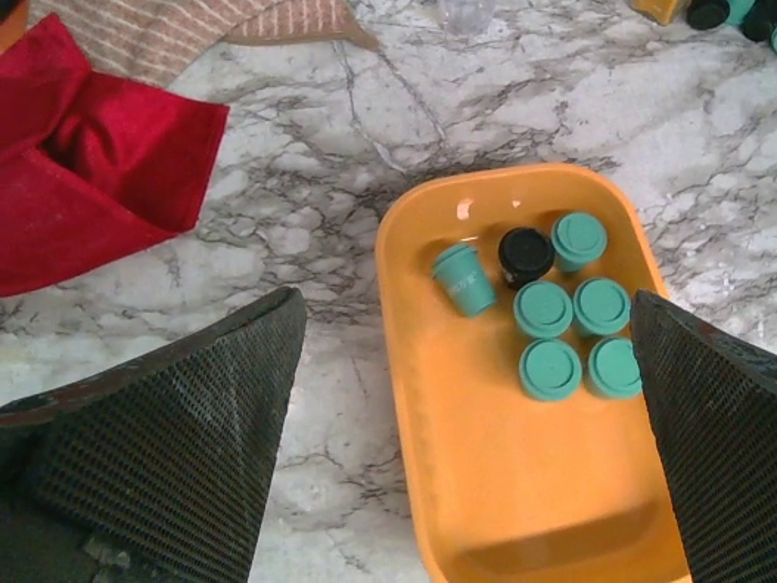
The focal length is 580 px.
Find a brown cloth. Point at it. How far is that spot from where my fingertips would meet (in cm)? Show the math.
Where the fingertips would meet: pixel (446, 300), depth: about 15.0 cm
Brown cloth: pixel (142, 15), depth: about 44.9 cm
Ahead = object depth - fingertip depth = 44.9 - 15.0 = 29.9 cm
Right of the fingertips: about -25.2 cm
Down from the fingertips: about -18.7 cm
Straight-line distance = sqrt(ahead^2 + right^2 + down^2) = sqrt(29.9^2 + (-25.2)^2 + (-18.7)^2) = 43.3 cm
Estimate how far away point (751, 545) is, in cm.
8.4
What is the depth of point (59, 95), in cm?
41.8
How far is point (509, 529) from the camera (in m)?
0.332
